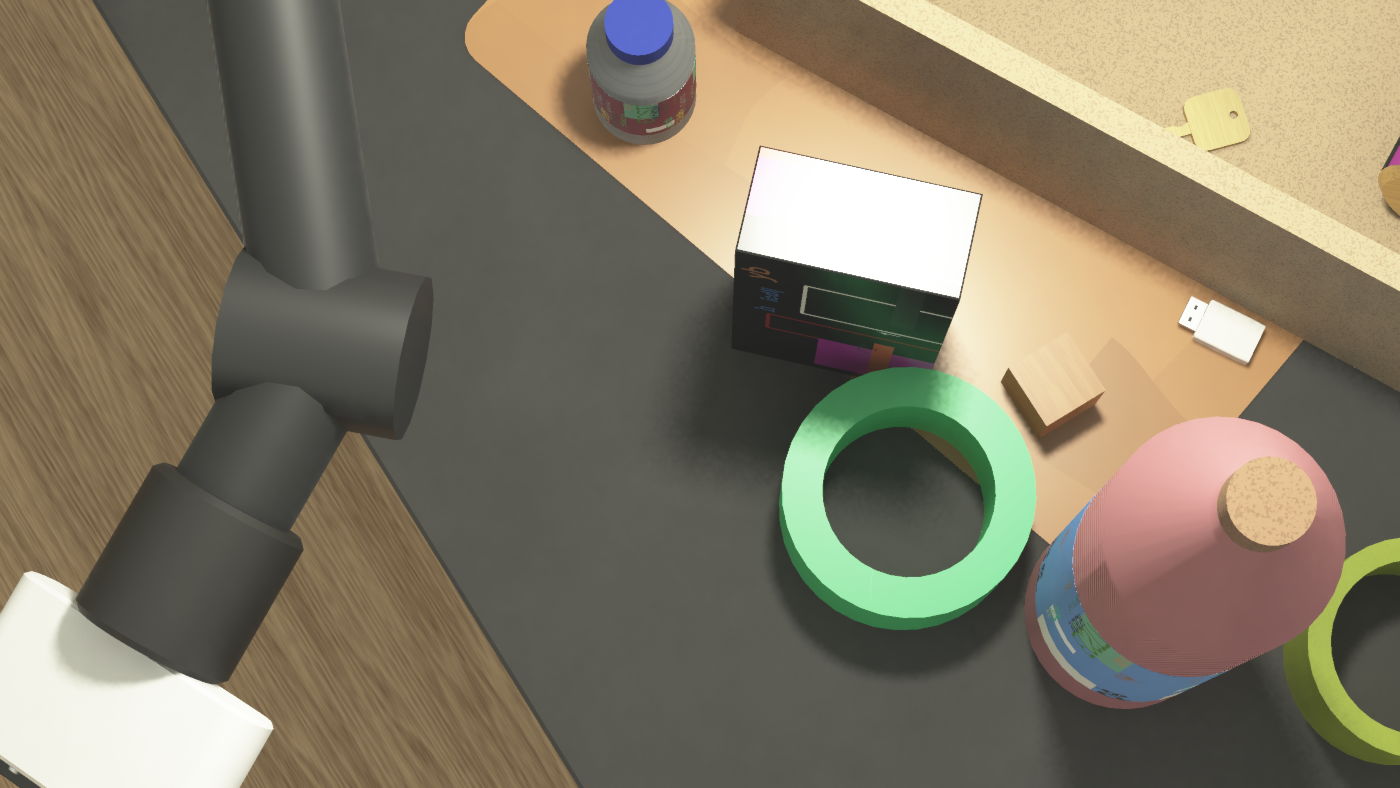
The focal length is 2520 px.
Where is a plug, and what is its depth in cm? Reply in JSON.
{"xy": [1222, 329], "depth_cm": 115.7}
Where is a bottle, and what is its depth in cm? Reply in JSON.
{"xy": [642, 69], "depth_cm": 110.4}
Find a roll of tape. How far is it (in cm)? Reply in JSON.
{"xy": [941, 417], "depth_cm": 111.7}
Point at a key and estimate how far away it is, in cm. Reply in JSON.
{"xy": [1214, 120], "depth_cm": 117.9}
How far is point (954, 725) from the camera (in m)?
1.129
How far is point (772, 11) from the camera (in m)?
1.143
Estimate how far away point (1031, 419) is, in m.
1.144
